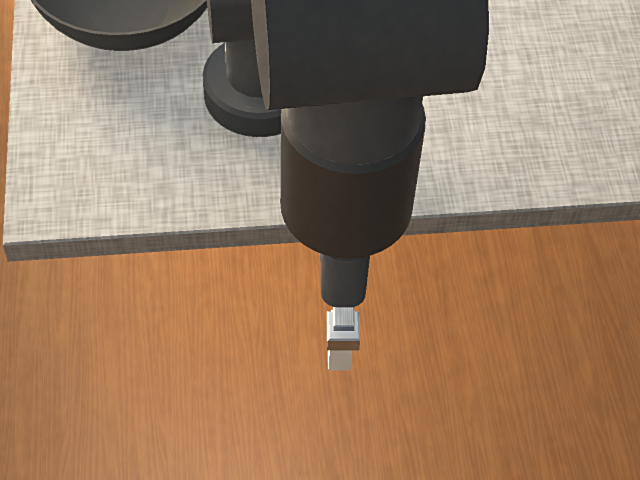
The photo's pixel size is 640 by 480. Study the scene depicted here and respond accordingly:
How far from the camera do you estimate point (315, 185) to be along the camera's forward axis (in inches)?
23.55

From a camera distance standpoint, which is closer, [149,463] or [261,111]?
[261,111]

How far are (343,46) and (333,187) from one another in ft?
0.334

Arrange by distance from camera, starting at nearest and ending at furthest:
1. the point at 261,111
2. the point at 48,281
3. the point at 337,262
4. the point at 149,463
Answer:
the point at 337,262 < the point at 261,111 < the point at 149,463 < the point at 48,281

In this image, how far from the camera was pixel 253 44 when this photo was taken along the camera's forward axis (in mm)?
1133

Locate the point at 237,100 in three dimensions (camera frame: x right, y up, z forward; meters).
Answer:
(-0.077, 0.131, 1.189)

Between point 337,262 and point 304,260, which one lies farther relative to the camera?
point 304,260

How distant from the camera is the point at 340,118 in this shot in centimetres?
55.7

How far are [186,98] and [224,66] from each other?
5.3 centimetres

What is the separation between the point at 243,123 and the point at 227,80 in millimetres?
46

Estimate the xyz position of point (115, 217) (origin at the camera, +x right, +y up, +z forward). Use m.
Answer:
(-0.186, 0.020, 1.152)

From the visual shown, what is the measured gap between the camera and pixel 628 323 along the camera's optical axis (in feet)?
6.397

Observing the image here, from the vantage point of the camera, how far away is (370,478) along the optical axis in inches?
70.57

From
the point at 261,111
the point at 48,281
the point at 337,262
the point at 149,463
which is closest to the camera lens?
the point at 337,262

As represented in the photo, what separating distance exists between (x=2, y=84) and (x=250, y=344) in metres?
0.673

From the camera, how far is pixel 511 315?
76.84 inches

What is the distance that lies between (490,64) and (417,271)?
0.756 metres

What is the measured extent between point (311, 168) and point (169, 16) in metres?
0.740

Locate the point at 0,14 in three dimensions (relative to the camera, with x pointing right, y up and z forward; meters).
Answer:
(-0.574, 0.405, 2.278)

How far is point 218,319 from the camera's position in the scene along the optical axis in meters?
1.932

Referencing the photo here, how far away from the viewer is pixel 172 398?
1.854 meters

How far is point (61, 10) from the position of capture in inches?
50.12

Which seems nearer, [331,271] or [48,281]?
[331,271]
